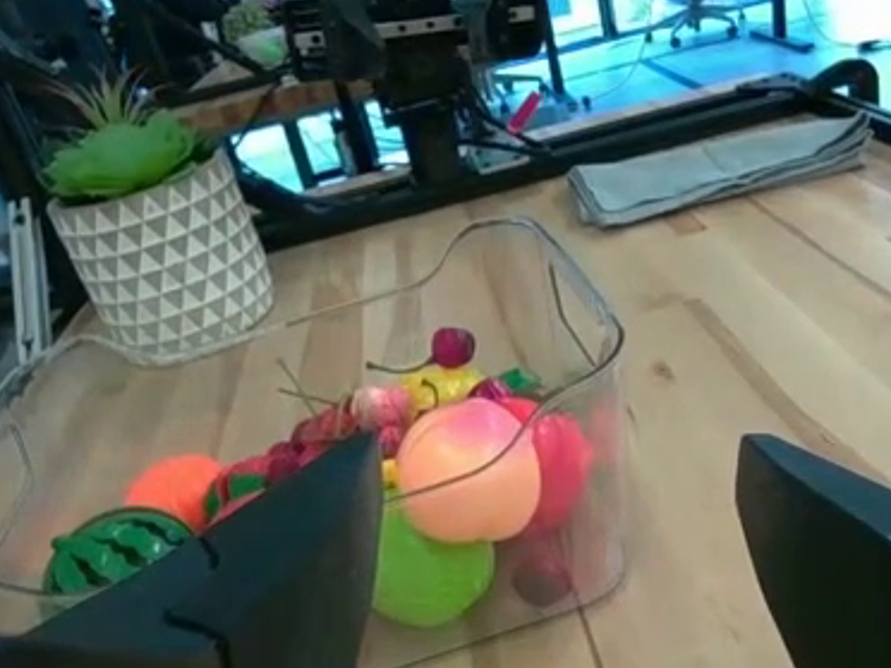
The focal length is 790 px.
Hey, how wide's the white pot?
approx. 4.9 inches
